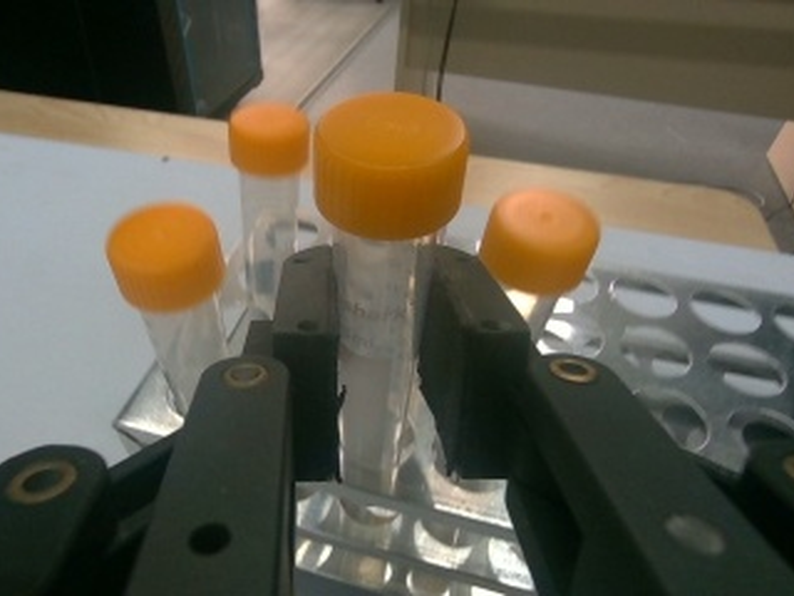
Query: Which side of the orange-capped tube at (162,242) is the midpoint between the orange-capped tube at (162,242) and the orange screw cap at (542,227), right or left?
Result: right
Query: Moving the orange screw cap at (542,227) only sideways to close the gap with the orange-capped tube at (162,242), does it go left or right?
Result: left
